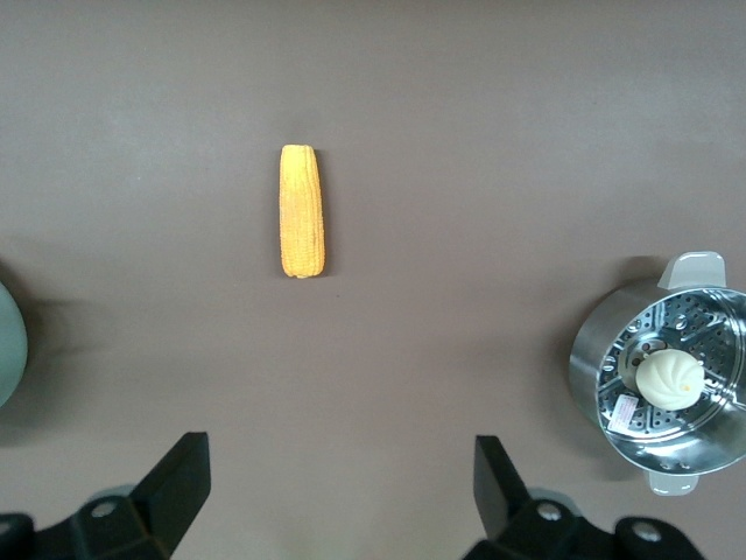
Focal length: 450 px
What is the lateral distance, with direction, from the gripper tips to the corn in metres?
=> left by 0.071 meters
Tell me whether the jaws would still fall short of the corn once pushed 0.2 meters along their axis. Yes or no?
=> yes
